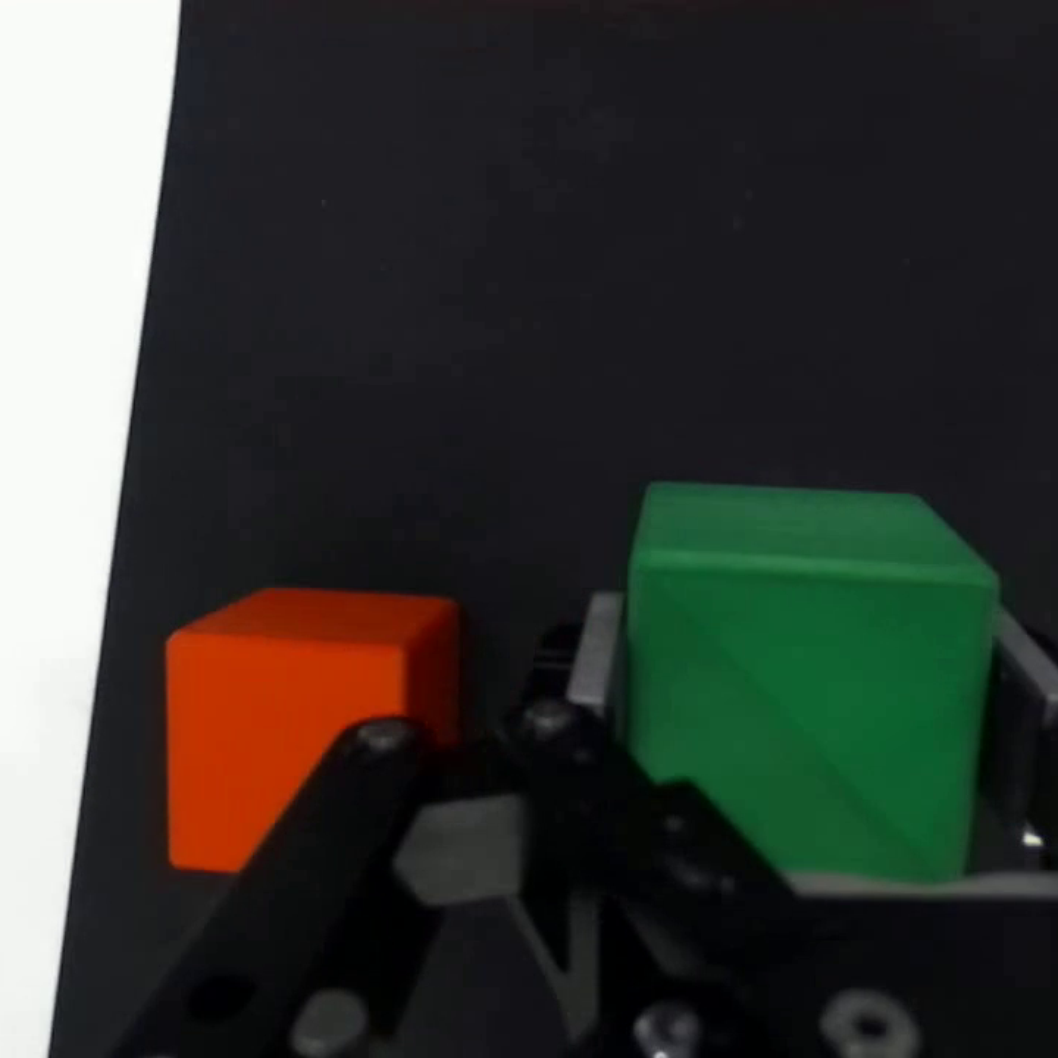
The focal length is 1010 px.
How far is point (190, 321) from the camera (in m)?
0.244
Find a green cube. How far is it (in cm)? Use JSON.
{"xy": [808, 706], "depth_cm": 14.4}
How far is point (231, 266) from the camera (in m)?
0.241
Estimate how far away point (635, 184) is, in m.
0.229
